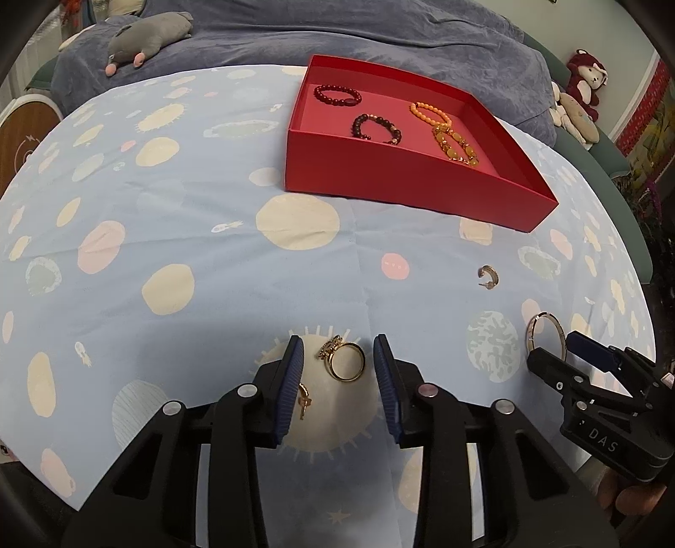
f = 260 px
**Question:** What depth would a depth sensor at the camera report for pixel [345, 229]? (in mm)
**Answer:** about 167 millimeters

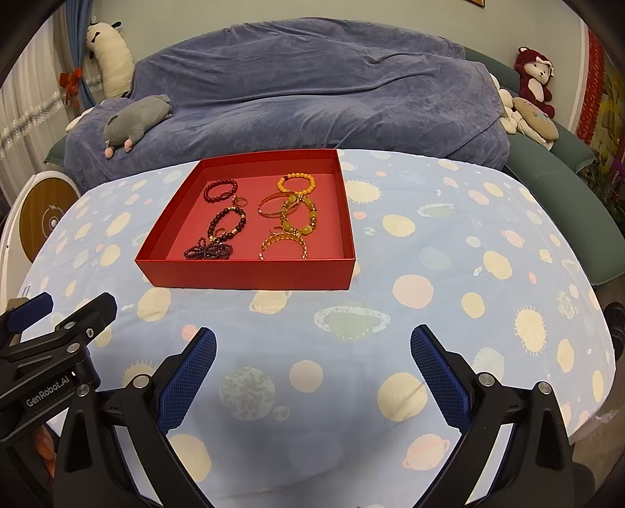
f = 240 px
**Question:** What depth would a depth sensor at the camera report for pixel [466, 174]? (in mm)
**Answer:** about 422 millimeters

